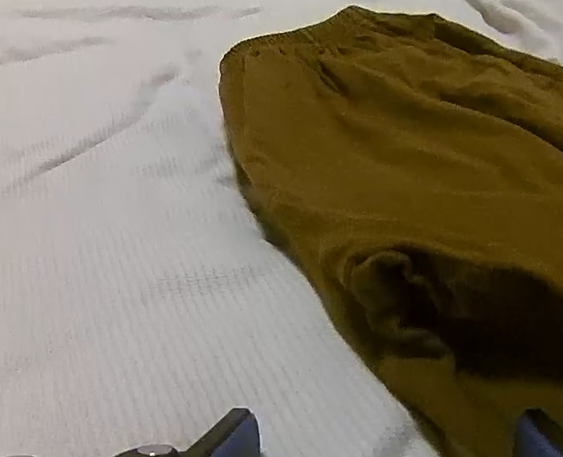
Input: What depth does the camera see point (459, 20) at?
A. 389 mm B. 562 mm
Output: B. 562 mm
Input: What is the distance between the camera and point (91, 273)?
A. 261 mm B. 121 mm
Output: A. 261 mm
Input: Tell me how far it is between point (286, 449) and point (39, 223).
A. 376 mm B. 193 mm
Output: B. 193 mm
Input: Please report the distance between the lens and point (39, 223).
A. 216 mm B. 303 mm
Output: B. 303 mm
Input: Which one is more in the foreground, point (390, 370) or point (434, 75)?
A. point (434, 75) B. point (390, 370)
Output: B. point (390, 370)
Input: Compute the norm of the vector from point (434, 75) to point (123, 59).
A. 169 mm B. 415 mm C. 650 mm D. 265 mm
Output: D. 265 mm
